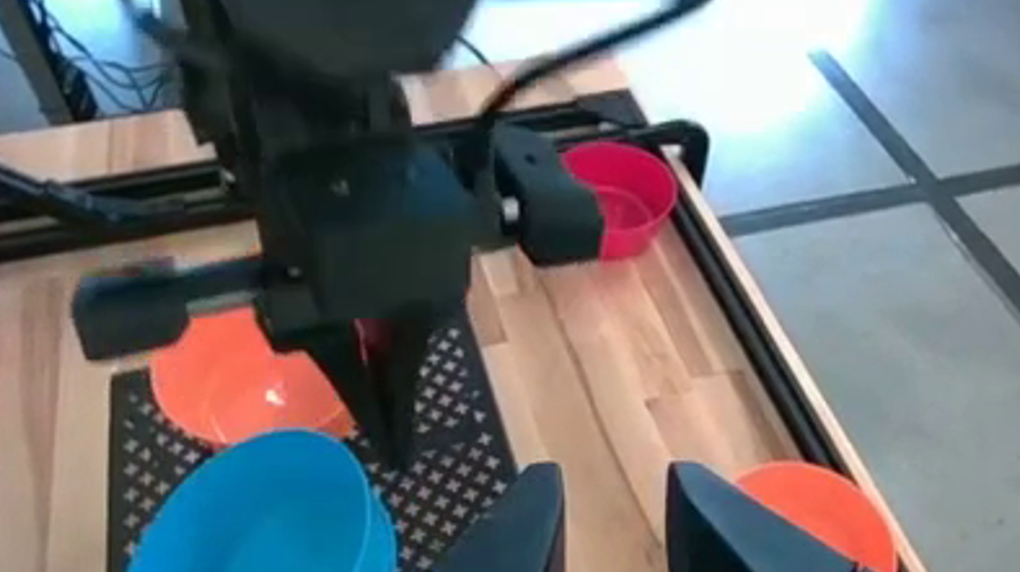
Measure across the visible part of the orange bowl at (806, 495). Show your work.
Actual size ≈ 9.9 cm
Edges: (763, 466), (894, 549)
Apparent size = √((894 − 763)² + (549 − 466)²) = 155 px
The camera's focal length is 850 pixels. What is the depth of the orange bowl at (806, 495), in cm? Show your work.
Depth = focal length × actual size ÷ apparent size = 850 × 9.9 ÷ 155 = 54.3 cm
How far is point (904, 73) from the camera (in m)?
2.468
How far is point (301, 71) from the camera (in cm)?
20.7
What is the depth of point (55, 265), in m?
0.738
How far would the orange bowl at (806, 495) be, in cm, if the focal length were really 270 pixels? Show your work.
Depth = focal length × actual size ÷ apparent size = 270 × 9.9 ÷ 155 = 17.2 cm
